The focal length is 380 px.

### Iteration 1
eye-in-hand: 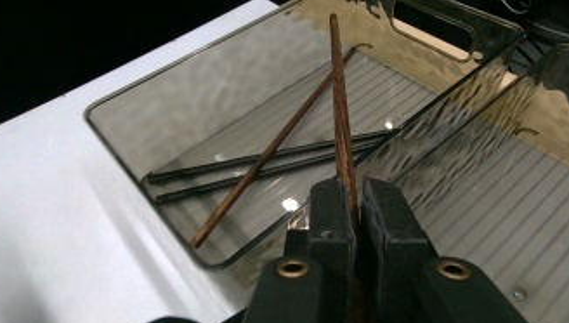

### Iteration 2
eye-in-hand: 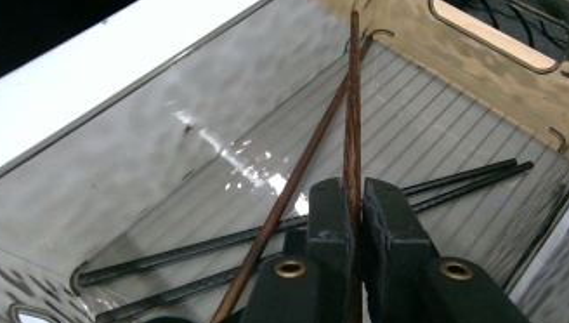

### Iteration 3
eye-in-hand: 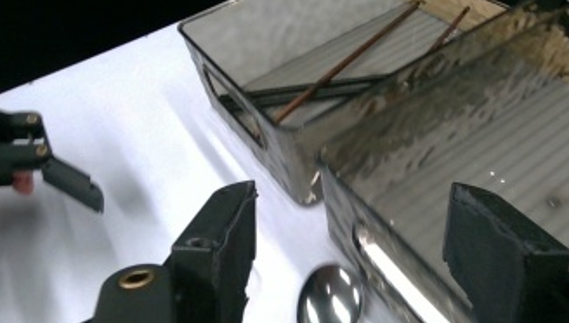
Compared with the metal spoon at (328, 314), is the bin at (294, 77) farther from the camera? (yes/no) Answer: Yes
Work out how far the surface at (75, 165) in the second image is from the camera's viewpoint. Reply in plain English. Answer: I'd estimate 0.164 m.
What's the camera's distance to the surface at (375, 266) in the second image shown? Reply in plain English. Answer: Around 0.078 m.
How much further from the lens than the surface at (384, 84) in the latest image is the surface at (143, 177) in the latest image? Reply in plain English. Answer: The surface at (143, 177) in the latest image is 0.087 m farther back.
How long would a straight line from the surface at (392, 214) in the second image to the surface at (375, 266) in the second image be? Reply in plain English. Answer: 0.012 m
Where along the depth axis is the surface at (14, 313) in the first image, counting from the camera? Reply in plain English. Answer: I'd say 0.250 m.
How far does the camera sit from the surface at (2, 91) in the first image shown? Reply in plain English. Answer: 0.577 m from the camera.
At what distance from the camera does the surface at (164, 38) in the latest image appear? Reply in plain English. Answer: The depth is 0.438 m.
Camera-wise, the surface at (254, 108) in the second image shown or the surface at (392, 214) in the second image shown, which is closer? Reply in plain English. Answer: Closer: the surface at (392, 214) in the second image shown
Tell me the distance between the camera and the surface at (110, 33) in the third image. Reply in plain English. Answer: Looks like 0.505 m.
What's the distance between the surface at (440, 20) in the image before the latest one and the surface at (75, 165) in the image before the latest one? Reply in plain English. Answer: I get 0.219 m.
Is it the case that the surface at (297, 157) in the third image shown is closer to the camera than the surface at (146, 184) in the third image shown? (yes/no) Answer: Yes
